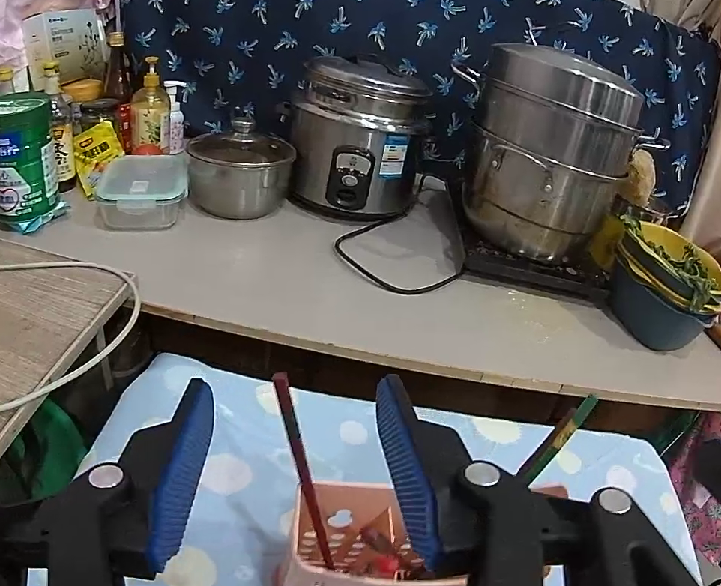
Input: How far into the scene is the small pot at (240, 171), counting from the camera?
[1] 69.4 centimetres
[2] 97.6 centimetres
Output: [1]
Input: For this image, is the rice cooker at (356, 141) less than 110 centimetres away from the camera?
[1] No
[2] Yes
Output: [2]
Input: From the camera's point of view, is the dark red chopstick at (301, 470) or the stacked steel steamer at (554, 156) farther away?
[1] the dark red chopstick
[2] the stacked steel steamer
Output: [2]
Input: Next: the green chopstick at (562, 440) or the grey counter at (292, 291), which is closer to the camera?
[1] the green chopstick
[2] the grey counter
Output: [1]
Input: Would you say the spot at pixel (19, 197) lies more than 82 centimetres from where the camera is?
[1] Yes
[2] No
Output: [2]
